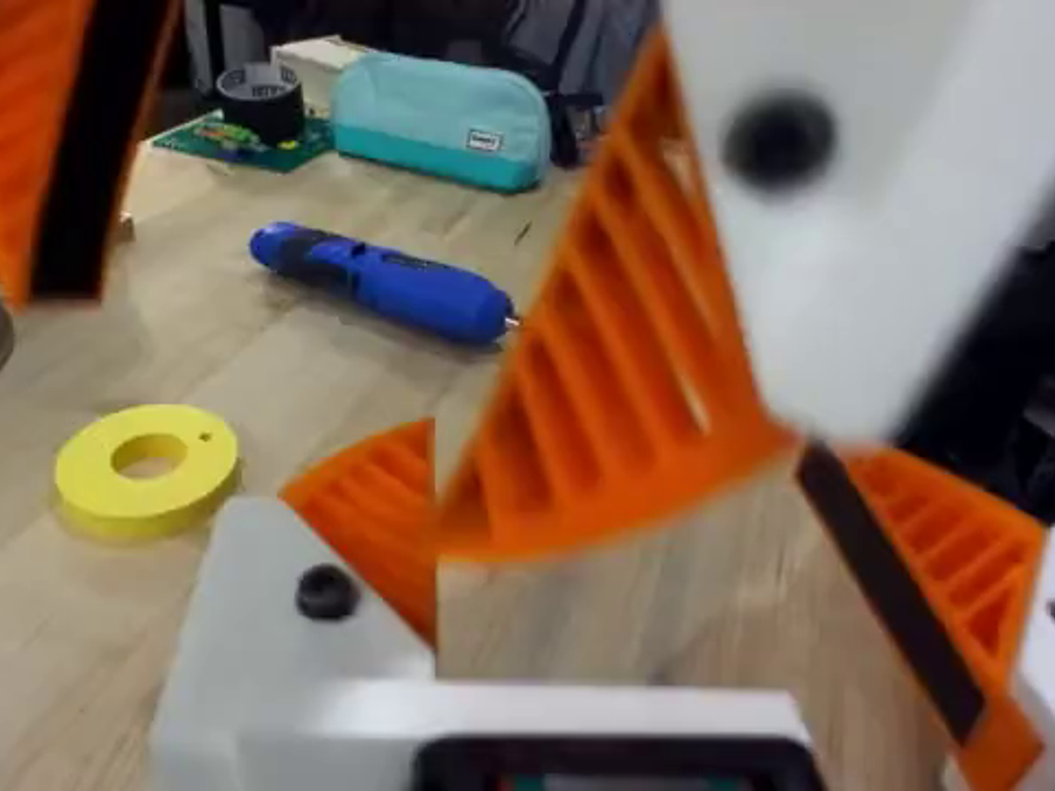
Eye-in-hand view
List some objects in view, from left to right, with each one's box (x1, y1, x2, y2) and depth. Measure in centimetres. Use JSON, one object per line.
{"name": "yellow tape roll", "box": [55, 404, 240, 543], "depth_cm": 37.6}
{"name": "green circuit board", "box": [152, 110, 332, 174], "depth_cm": 81.4}
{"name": "black tape roll", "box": [215, 64, 306, 145], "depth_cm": 77.5}
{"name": "blue electric screwdriver", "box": [251, 222, 517, 343], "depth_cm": 51.1}
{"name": "white cardboard box", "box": [270, 35, 371, 116], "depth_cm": 92.2}
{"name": "teal pencil case", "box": [332, 53, 552, 191], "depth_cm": 74.2}

